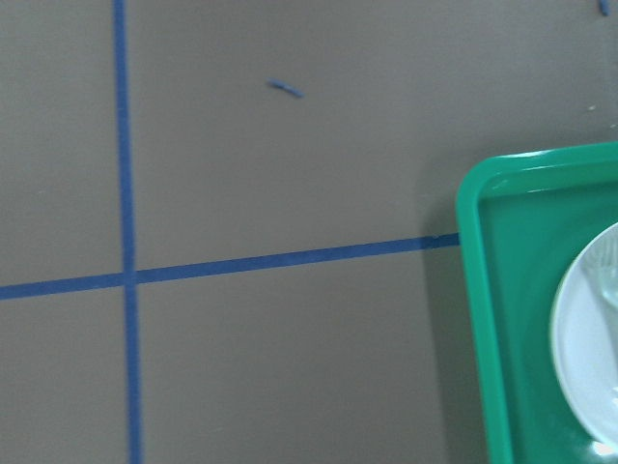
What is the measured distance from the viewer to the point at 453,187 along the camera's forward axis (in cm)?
35.4

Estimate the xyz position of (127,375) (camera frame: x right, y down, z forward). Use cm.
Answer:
(-13.2, 10.3, 32.7)

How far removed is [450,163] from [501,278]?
0.098 m

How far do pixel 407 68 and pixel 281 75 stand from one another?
0.102 m

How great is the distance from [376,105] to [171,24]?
17.7 centimetres

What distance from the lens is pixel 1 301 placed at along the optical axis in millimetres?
330

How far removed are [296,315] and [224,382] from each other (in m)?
0.071

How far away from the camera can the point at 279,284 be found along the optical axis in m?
0.340

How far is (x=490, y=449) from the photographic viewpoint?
0.302 m

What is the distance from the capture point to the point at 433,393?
334 millimetres

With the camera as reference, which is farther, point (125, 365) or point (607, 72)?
point (607, 72)

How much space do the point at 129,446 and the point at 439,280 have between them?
0.845 ft

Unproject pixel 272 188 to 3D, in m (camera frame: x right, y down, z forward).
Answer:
(-0.028, -0.036, 0.348)

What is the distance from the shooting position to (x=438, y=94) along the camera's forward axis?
0.364 meters

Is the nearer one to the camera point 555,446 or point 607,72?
point 555,446

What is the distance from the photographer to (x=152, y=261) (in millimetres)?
338

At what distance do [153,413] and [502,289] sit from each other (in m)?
0.277

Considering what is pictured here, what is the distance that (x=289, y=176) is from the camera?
0.350 meters

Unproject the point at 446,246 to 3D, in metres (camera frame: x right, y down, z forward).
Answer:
(0.106, 0.010, 0.348)

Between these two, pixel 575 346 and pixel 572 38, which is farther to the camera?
pixel 572 38

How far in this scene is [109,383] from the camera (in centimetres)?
32.6
